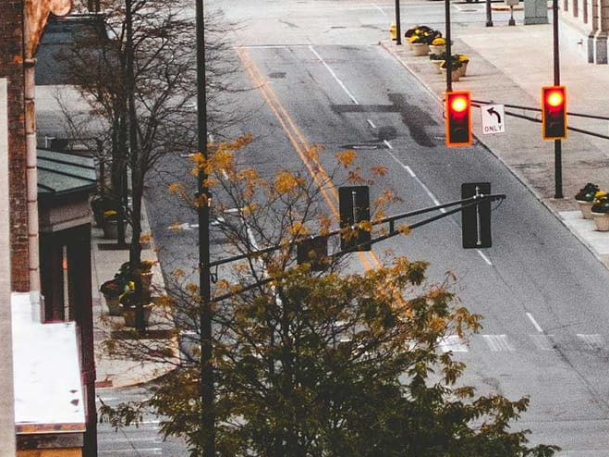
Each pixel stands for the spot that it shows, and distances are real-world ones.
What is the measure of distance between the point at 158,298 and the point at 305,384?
31.4ft

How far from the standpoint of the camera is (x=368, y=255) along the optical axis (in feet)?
229

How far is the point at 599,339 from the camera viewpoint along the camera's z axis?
60.3 m

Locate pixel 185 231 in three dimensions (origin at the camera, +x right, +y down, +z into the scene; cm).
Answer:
(-356, 10, 7329)

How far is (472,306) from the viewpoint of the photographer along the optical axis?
62987mm

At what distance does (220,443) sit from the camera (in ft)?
106

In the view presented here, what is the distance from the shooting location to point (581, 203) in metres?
75.6

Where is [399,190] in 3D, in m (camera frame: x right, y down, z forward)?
(3.00, -1.21, 76.96)

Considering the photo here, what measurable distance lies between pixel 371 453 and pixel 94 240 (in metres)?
42.3

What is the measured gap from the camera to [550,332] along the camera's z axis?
60784 millimetres

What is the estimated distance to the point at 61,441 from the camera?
2749 centimetres

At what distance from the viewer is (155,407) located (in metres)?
35.8

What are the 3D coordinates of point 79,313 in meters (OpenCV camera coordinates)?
(-4.08, 1.53, 44.38)

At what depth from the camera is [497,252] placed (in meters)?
69.6
